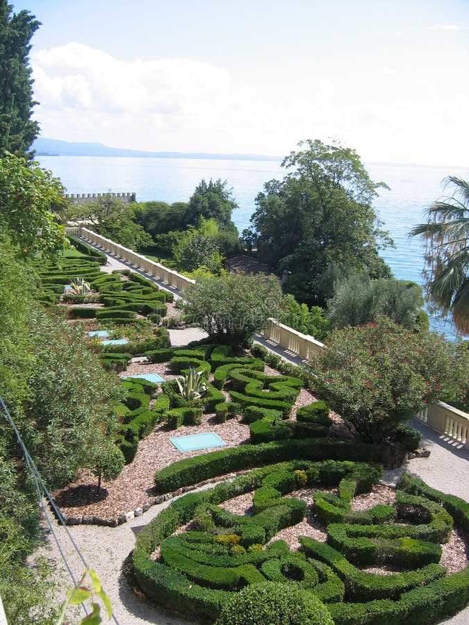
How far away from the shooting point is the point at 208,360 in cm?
1844

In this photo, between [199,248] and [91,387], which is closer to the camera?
[91,387]

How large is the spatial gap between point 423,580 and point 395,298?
17.4 m

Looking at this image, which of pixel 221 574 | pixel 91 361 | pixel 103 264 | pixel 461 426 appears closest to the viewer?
pixel 221 574

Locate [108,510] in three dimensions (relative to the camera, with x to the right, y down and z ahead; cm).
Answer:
(-217, 340, 1042)

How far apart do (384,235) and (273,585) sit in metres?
37.1

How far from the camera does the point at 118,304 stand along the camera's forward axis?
24.2 m

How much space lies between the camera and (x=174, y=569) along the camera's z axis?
8.55 m

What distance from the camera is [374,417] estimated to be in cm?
1251

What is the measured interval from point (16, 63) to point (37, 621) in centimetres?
4380

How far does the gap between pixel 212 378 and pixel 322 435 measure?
4680 millimetres

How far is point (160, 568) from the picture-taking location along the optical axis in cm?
848

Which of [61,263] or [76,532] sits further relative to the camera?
[61,263]

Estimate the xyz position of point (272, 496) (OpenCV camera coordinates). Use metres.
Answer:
(0.67, 3.26, 10.77)

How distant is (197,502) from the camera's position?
10453mm

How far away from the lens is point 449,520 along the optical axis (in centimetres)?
1018

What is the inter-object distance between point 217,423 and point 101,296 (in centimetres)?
1226

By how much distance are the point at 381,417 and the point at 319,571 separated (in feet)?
13.8

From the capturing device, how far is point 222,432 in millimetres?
13773

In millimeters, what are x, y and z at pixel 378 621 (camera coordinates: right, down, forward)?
(1875, 4035, 7910)

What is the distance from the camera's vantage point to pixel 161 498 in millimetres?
10859

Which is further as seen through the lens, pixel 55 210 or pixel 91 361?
pixel 55 210

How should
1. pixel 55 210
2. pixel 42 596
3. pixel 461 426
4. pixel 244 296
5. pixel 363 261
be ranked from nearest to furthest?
pixel 42 596, pixel 461 426, pixel 244 296, pixel 55 210, pixel 363 261
